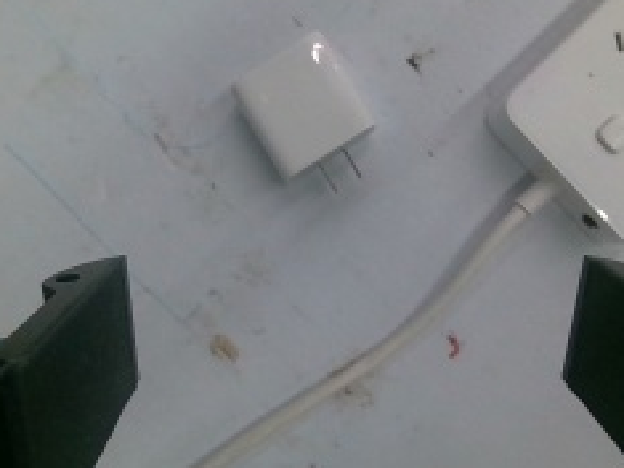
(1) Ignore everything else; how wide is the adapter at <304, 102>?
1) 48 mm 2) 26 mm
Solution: 1) 48 mm
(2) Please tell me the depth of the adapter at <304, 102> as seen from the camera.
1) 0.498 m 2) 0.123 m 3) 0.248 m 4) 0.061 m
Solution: 3) 0.248 m
